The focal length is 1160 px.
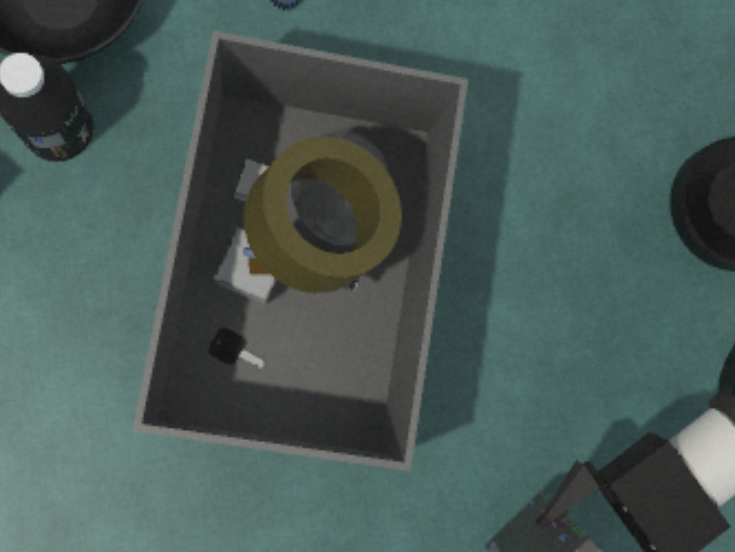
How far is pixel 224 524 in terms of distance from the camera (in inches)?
39.78

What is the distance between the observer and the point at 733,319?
1075 millimetres

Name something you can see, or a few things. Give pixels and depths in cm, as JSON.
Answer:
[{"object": "bottle", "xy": [43, 107], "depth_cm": 88.7}]

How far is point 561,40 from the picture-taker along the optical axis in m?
1.086

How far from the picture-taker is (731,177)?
1000mm

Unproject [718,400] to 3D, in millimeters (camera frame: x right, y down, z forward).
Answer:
(267, 94, 882)

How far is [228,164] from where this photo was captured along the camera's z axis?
1039 mm

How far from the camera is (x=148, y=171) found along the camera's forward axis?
3.393ft

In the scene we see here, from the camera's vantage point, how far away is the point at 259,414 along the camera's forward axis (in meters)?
1.020

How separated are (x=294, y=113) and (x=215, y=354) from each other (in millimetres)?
225

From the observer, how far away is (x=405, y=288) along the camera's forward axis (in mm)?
1037

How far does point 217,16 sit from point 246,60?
149 mm

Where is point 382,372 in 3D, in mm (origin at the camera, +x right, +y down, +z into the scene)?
(14, 83, 1034)
